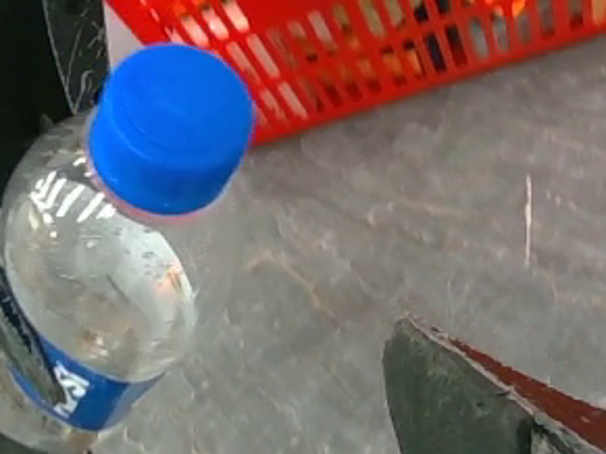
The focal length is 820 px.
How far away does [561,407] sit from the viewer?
10.5cm

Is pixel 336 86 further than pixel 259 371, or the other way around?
pixel 336 86

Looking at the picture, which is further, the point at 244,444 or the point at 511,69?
the point at 511,69

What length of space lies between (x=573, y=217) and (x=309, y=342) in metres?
0.173

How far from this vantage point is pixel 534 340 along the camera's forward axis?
18.57 inches

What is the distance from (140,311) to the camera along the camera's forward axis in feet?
0.628

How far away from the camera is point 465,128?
58.7cm

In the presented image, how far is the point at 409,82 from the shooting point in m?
0.606

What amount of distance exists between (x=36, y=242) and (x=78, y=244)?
13 mm

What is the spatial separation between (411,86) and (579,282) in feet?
0.641

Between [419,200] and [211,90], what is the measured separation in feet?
1.361

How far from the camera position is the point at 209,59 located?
0.526 ft

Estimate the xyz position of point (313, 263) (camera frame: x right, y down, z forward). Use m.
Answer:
(0.006, 0.025, 0.559)

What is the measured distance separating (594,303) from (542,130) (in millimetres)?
137

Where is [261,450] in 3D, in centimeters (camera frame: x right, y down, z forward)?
(-2.5, 13.3, 48.5)

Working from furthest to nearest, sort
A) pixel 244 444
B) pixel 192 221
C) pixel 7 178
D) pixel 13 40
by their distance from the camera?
pixel 244 444 → pixel 7 178 → pixel 13 40 → pixel 192 221

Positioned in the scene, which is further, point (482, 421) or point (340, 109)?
point (340, 109)

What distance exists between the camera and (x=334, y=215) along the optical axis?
0.580 m

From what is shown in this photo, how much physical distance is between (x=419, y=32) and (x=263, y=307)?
0.211 meters

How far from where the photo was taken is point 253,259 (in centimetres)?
58.1

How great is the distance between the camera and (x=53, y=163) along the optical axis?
7.54 inches

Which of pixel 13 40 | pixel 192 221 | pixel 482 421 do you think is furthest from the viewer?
pixel 13 40

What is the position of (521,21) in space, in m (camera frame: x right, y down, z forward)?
(0.142, -0.136, 0.573)
